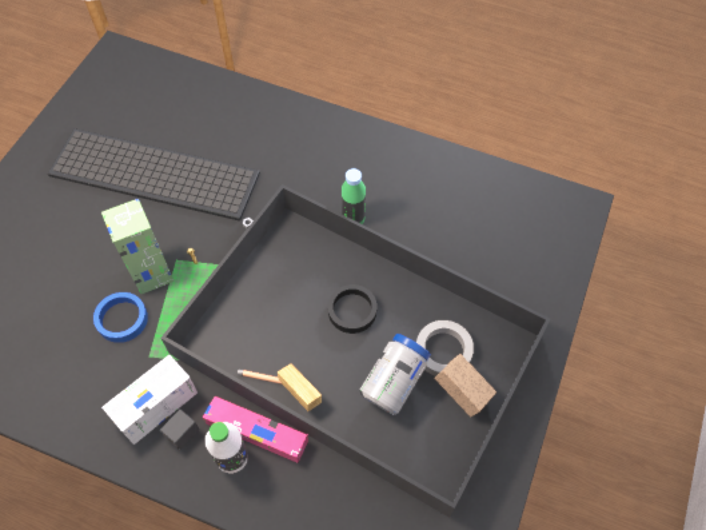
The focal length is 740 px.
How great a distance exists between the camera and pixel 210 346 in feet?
4.68

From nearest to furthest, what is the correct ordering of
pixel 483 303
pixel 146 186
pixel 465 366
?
pixel 465 366, pixel 483 303, pixel 146 186

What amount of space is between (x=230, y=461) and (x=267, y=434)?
0.09m

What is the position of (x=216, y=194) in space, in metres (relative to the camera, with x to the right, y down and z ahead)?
(-0.289, -0.150, 1.591)

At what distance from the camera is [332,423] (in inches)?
53.23

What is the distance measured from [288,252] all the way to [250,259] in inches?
3.14

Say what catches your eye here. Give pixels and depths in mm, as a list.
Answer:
- box [151, 399]: 1295 mm
- bottle [354, 196]: 1471 mm

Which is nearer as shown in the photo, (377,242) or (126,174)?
(377,242)

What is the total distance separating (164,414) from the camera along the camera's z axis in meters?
1.34

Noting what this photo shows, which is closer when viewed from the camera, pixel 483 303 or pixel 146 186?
pixel 483 303

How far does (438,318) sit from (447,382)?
0.17 metres

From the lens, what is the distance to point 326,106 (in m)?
1.73

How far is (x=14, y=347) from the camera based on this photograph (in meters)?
1.43

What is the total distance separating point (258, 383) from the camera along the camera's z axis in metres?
1.39

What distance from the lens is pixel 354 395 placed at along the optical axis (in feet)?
4.52

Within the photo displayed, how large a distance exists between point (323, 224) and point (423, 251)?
0.22 metres

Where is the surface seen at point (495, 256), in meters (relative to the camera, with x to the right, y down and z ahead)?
(0.297, -0.017, 1.532)

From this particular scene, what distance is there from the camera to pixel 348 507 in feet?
4.20
